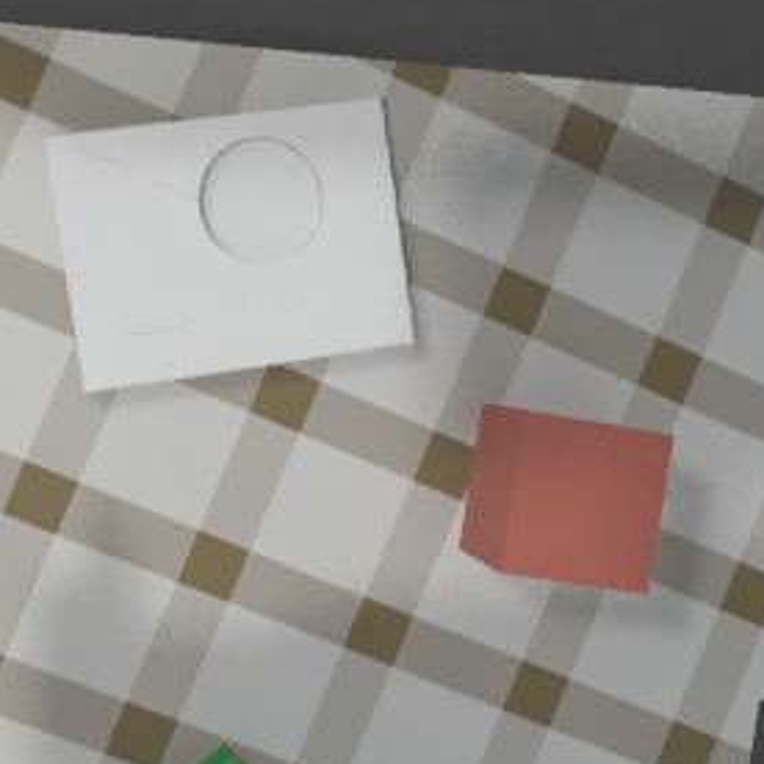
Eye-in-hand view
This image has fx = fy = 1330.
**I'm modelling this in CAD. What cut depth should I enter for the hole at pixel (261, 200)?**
Around 4 millimeters

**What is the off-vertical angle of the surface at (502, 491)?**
Around 1 degree

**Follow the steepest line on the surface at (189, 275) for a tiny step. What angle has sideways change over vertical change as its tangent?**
Around 90 degrees

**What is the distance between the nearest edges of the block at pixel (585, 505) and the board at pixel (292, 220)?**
Around 21 millimeters

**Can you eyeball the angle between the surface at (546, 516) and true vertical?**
Around 90 degrees

